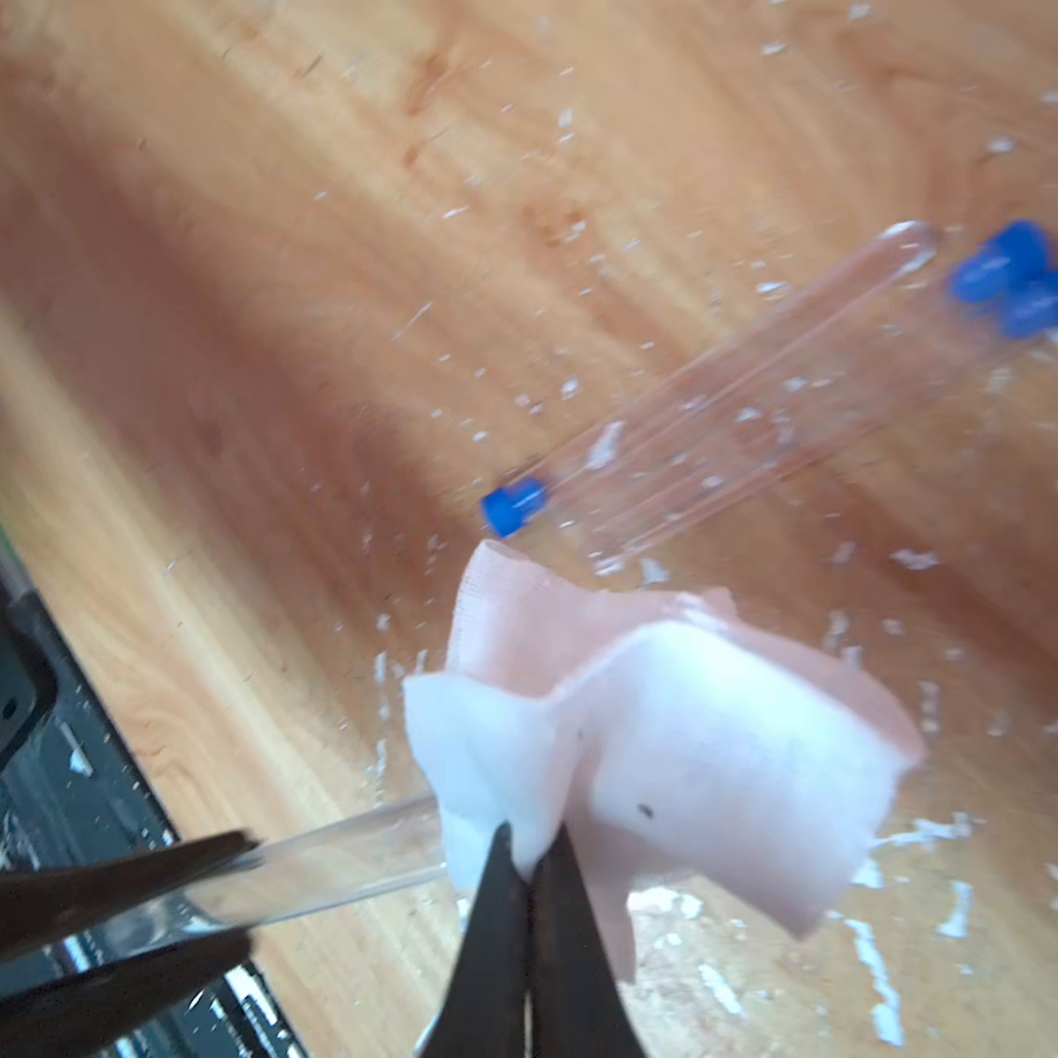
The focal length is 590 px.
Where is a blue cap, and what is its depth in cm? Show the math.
Location: (511, 504)
Opposite edges: (489, 522), (543, 486)
Apparent span = √((543 - 489)² + (522 - 486)²) = 65 px
Physical span ≈ 2.3 cm
Depth = focal length · physical span / apparent span = 590 · 2.3 / 65 = 20.9 cm
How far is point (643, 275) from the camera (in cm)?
21.3
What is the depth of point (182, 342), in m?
0.274
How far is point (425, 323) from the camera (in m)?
0.237
